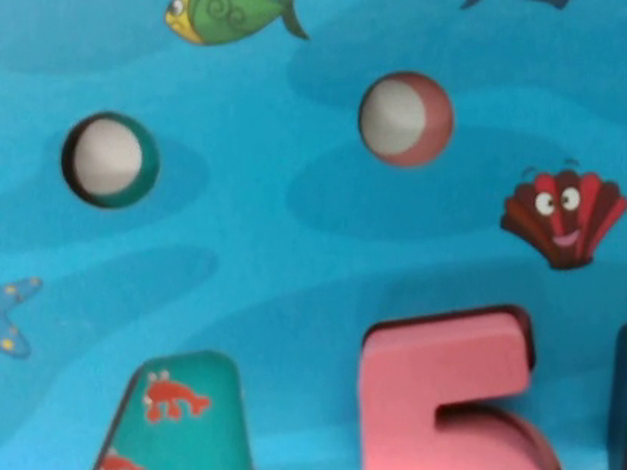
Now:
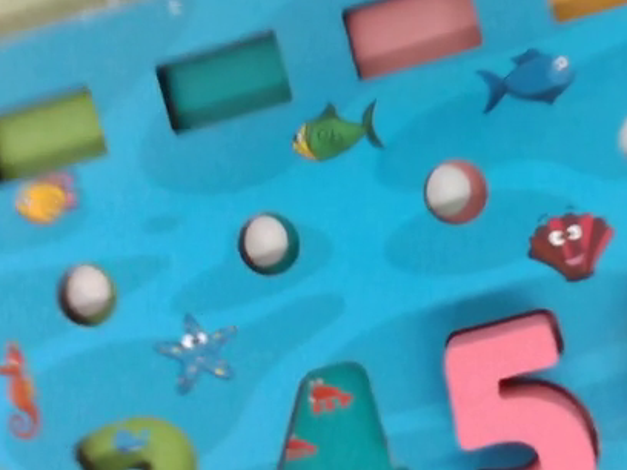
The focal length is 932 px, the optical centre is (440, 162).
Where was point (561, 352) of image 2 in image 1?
[532, 372]
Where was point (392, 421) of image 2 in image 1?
[266, 446]
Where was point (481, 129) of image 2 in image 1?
[455, 32]
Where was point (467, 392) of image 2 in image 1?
[387, 416]
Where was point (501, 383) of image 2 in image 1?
[440, 410]
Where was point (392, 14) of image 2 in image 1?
out of view
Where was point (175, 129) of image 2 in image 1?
out of view
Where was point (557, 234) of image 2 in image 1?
[545, 198]
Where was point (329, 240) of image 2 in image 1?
[205, 167]
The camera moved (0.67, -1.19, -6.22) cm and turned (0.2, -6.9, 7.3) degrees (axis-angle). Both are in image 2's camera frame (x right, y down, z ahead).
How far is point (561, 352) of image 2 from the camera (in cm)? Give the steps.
Same point in image 1: (532, 372)
Lens distortion: small
Without the rotation = (532, 372) rotated by (-0.2, 6.9, -7.3) degrees = (674, 359)
Parallax in x = 674 - 561 = 113 px
Pixels from centre = 674 - 440 = 234 px
Depth = (focal length × move right - pixels from centre × move ahead) / parallax = (932 × 0.67 - 234 × (-6.22)) / 113 = (624.44 - (-1455.48)) / 113 = 2079.92 / 113 = 18.4 cm
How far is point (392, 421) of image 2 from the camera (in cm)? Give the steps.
Same point in image 1: (266, 446)
Lens distortion: small
Without the rotation = (266, 446) rotated by (-0.2, 6.9, -7.3) degrees = (417, 458)
Parallax in y = 458 - 421 = 37 px
Pixels from centre = 458 - 162 = 296 px
Depth = (focal length × move down - pixels from centre × move ahead) / parallax = (932 × (-1.19) - 296 × (-6.22)) / 37 = (-1109.08 - (-1841.12)) / 37 = 732.04 / 37 = 19.8 cm
